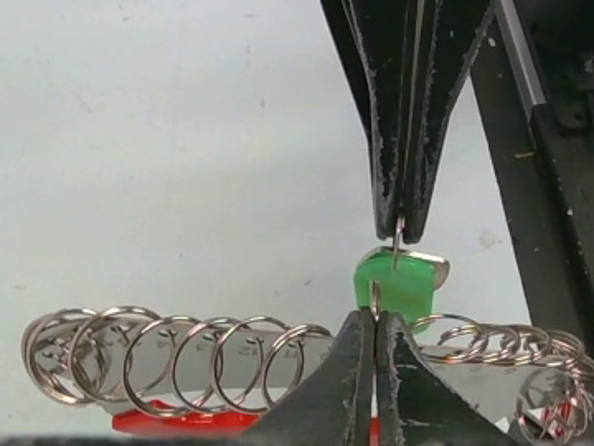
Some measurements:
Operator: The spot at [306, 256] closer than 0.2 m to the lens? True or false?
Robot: False
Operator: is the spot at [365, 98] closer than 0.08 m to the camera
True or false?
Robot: False
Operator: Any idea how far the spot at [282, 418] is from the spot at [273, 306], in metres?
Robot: approx 0.325 m
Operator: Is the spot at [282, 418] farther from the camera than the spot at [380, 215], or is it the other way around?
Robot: I think the spot at [380, 215].
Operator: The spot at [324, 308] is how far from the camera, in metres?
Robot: Maybe 0.403 m.
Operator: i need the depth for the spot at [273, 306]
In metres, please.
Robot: 0.408 m or so.
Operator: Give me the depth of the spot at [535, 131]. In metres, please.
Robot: 0.464 m or so.
